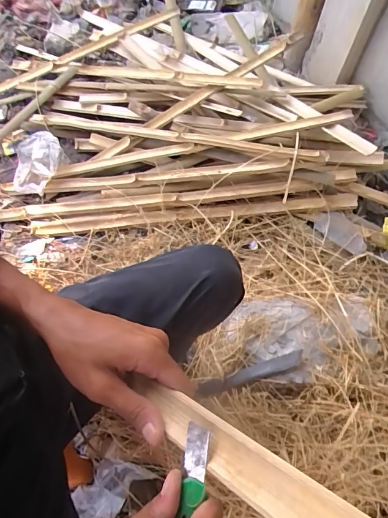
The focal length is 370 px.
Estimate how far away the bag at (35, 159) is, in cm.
105.2
